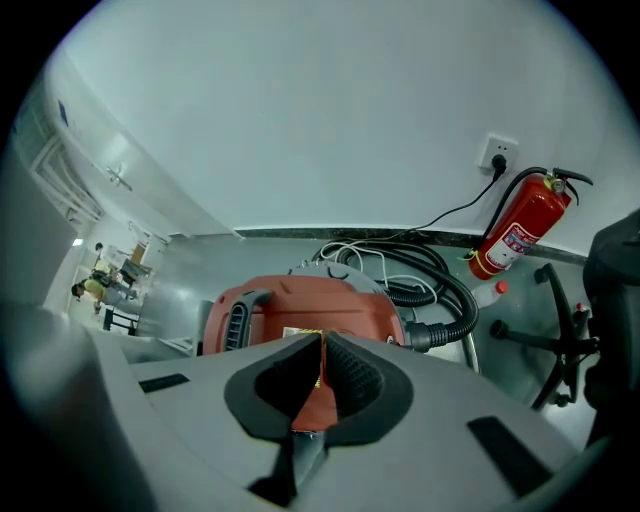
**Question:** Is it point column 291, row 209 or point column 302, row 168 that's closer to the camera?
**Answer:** point column 302, row 168

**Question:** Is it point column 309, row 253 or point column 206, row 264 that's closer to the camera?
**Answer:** point column 309, row 253

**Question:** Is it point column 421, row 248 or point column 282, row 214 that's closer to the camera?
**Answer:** point column 421, row 248

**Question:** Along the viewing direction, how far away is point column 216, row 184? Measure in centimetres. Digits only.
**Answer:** 61.8

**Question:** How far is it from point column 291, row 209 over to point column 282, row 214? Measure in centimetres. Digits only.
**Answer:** 6.9

